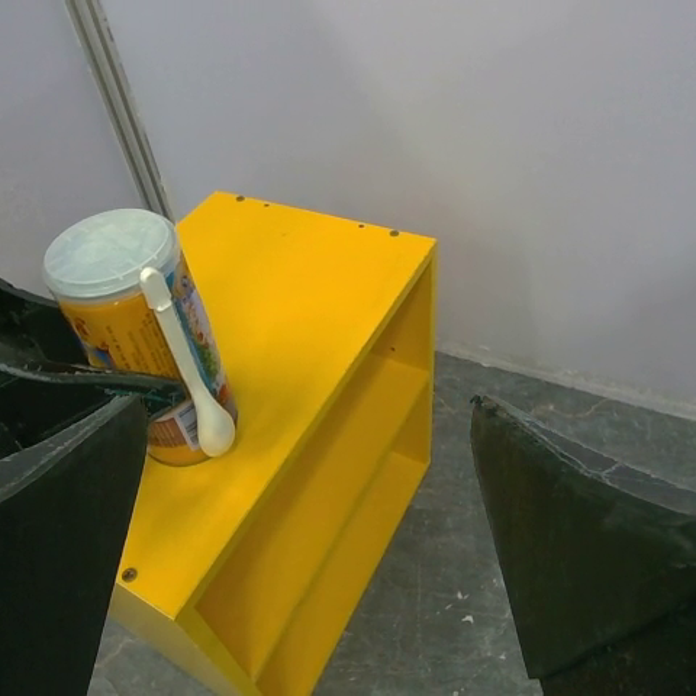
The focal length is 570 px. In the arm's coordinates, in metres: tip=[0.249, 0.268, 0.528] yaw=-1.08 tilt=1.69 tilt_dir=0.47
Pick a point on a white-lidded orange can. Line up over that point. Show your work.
White-lidded orange can: at (96, 261)
Spot straight below the gripper: (358, 640)
Error right in the image: about -0.101 m
Error up in the image: about 0.122 m
Image right, in the arm's axes = (cos(yaw), sin(yaw)) = (cos(-1.08), sin(-1.08)) = (0.471, -0.882)
Image up, in the arm's axes = (-sin(yaw), cos(yaw)) = (0.882, 0.471)
Move = error right * image right + error up * image up = -0.101 * (0.471, -0.882) + 0.122 * (0.882, 0.471) = (0.060, 0.147) m
Target = tip + move = (0.249, 0.268) + (0.060, 0.147) = (0.309, 0.415) m
Length of the move = sqrt(0.060^2 + 0.147^2) = 0.159 m
Lined up before the move (within 0.02 m)? 0.159 >= 0.02, so no
